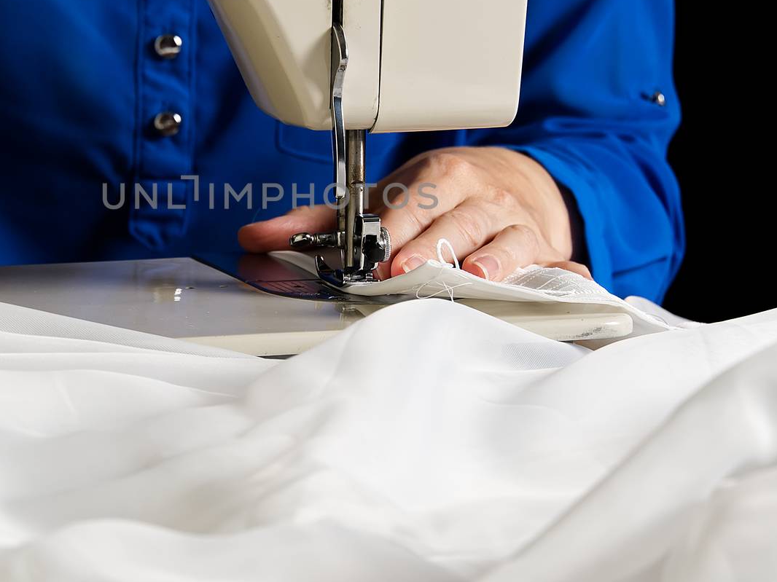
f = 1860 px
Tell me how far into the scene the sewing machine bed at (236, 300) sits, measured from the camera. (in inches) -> 28.8 in
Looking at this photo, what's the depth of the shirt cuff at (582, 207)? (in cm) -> 87.7 cm
